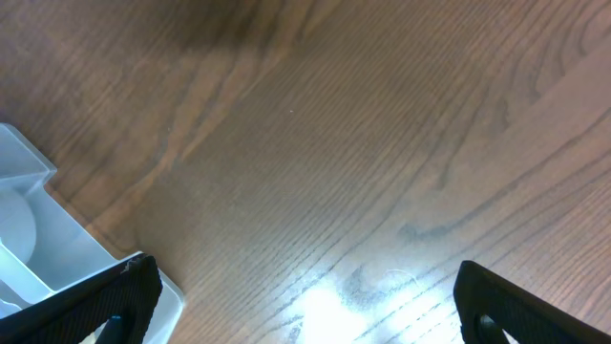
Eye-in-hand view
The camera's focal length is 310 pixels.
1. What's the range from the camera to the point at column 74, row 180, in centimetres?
27.6 centimetres
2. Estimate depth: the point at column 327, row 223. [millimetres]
277 millimetres
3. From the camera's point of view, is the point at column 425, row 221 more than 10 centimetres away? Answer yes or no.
Yes
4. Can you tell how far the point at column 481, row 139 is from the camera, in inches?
10.6 inches
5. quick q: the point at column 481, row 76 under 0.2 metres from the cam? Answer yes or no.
No
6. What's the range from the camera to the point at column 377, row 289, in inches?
11.1 inches
